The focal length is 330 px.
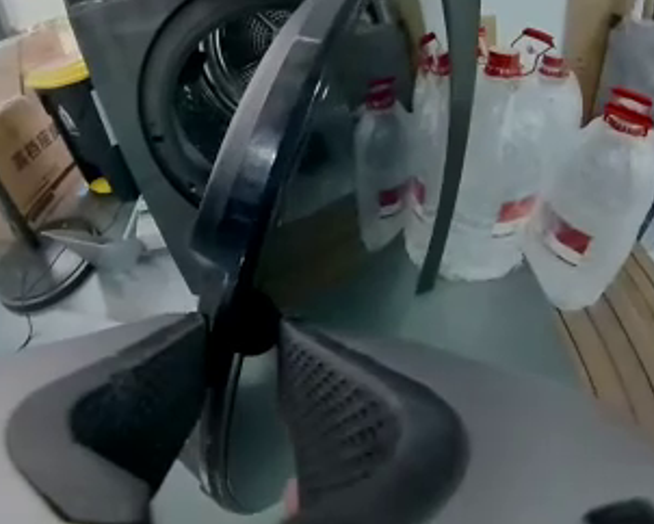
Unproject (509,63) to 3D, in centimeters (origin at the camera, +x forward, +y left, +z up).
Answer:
(54.3, -37.7, 34.5)

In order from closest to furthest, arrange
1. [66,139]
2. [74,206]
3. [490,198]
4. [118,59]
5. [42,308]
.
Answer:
[118,59], [490,198], [42,308], [66,139], [74,206]

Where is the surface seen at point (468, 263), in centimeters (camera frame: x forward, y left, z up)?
(84.1, -35.0, -1.4)

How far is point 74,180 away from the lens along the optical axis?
1235 mm

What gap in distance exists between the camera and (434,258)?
2.473 ft

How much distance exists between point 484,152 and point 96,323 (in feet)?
3.537

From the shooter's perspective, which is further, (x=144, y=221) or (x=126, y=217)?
(x=126, y=217)

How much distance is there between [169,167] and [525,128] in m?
0.681

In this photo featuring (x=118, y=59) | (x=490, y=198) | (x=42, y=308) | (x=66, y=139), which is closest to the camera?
(x=118, y=59)

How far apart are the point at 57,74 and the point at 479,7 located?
117.3 cm

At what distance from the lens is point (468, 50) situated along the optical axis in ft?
1.298

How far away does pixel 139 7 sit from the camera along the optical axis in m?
0.295

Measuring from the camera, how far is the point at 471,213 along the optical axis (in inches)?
28.26

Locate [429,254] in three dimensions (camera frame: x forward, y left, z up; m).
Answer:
(0.740, -0.222, 0.011)

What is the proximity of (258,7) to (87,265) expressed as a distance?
99.1cm

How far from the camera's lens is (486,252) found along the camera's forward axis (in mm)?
808

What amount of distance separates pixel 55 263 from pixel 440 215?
1150mm

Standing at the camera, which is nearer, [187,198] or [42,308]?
[187,198]

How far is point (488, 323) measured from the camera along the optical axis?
83.7cm

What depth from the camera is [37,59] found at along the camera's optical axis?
842 mm

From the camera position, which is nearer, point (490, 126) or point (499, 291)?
point (490, 126)

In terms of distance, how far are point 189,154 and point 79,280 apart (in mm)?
714

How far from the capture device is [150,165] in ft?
1.714
